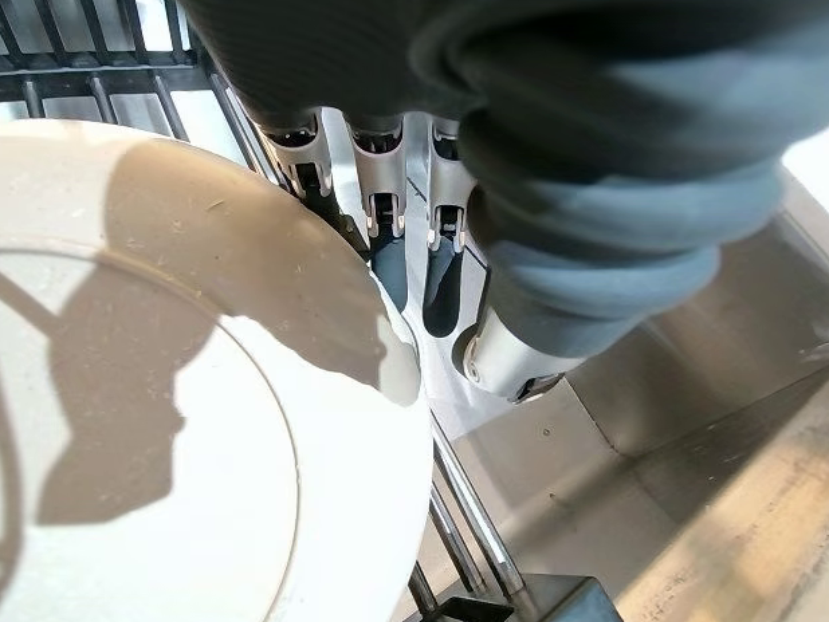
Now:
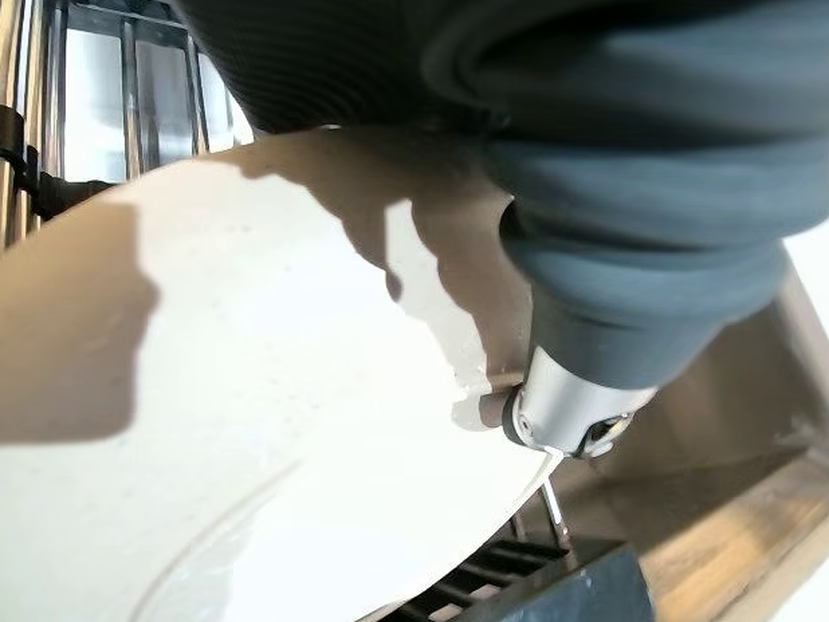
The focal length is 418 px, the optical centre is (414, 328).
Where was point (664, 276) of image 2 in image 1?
moved
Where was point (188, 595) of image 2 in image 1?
out of view
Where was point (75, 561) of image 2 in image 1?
out of view
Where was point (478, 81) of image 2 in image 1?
on the gripper
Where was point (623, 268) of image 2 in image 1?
moved
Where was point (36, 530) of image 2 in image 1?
out of view
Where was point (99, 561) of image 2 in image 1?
out of view
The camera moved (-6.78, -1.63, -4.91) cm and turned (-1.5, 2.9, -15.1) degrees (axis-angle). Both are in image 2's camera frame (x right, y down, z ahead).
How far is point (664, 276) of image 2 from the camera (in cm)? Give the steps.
Same point in image 1: it moved, so can't triangulate
Depth by eye: about 6.3 cm
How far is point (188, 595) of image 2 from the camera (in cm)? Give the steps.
Same point in image 1: out of view, so can't triangulate
Depth by eye: about 10.3 cm
